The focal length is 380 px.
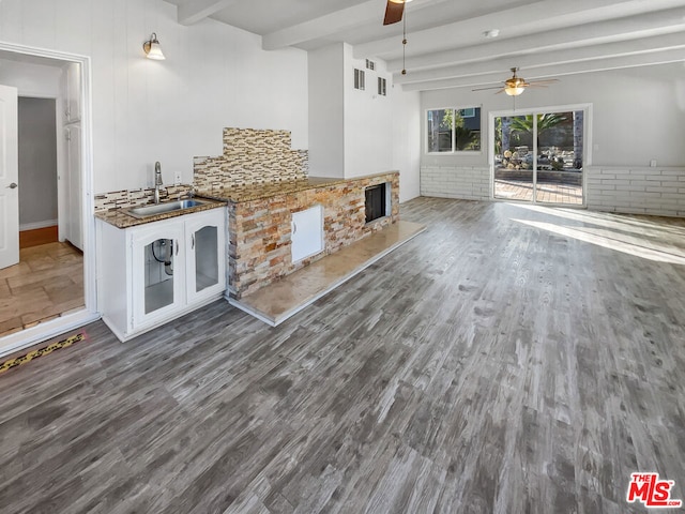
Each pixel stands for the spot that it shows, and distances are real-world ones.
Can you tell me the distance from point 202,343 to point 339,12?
3.60 metres

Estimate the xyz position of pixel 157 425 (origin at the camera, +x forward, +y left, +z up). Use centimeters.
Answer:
(203, 100, -91)

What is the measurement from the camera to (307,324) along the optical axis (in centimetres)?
320

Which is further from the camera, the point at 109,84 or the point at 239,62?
the point at 239,62

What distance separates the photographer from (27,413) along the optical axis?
6.93 ft

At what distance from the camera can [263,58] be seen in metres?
4.75

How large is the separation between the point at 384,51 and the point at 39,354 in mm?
5231

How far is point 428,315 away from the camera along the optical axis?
335cm

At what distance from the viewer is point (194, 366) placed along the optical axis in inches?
102

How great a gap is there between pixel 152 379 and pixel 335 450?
134cm

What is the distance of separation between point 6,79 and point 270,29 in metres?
3.17

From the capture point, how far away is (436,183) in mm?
10195

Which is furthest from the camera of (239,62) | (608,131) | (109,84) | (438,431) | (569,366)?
(608,131)

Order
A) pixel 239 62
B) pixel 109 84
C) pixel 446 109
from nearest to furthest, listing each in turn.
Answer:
1. pixel 109 84
2. pixel 239 62
3. pixel 446 109

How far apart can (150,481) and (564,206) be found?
952 centimetres

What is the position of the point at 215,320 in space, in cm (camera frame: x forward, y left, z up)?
(327, 111, -56)

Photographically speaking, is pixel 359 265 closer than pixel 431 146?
Yes

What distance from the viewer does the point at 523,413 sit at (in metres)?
2.10

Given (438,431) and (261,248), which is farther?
(261,248)

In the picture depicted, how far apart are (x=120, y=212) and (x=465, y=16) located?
431 centimetres

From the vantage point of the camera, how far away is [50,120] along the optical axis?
5.96m

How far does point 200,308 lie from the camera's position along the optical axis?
3.48 m

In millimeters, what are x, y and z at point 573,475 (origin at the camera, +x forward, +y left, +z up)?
(1687, -1037, -984)
